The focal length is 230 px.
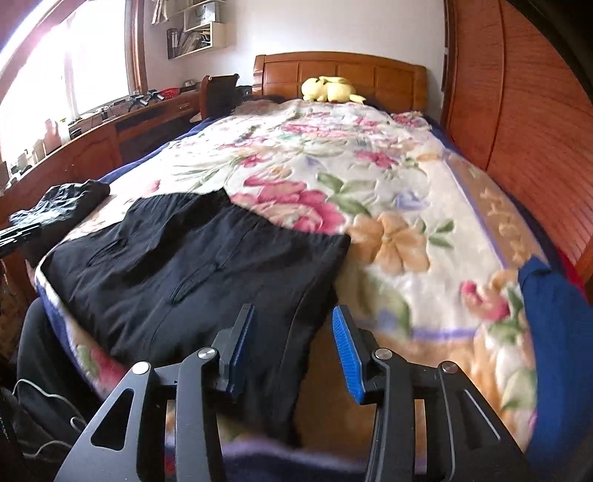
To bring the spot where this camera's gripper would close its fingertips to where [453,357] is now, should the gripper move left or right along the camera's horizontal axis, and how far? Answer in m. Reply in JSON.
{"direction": "right", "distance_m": 0.183}

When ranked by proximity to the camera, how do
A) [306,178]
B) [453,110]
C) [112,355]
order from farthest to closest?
[453,110] > [306,178] > [112,355]

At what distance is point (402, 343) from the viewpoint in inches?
9.30

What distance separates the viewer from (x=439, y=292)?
27.8 cm

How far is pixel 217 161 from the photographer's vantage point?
67.0 cm

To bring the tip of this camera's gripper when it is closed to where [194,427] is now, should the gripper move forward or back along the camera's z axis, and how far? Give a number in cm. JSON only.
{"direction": "back", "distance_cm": 8.4}

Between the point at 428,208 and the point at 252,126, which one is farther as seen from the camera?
the point at 252,126

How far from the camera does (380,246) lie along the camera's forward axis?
1.164 feet

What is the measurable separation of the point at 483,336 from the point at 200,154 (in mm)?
905

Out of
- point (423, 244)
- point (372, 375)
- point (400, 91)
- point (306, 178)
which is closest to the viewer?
point (372, 375)

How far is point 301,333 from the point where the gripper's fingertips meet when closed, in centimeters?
11.5

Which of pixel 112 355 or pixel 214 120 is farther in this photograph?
pixel 214 120

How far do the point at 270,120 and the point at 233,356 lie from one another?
1.292 meters

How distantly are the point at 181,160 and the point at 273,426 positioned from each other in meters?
0.810

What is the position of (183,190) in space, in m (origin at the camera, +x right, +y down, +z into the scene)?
(-0.274, -0.164, 0.527)

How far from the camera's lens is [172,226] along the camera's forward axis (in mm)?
360

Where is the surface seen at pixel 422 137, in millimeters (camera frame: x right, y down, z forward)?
(566, -523, 837)

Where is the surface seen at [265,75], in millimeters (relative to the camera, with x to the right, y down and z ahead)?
(-229, -1454, 1495)

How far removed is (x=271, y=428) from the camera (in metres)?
0.170

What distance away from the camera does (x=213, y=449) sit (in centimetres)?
4.1

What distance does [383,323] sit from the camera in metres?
0.259

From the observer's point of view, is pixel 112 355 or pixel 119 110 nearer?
pixel 112 355

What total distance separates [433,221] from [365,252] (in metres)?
0.174

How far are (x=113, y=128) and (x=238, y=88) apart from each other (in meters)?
0.971

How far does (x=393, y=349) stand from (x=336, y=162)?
1.740 feet

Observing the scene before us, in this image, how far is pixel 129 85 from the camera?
1.218m

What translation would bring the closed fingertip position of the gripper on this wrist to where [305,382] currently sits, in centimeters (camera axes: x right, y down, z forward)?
(1.0, 9.0, 8.4)
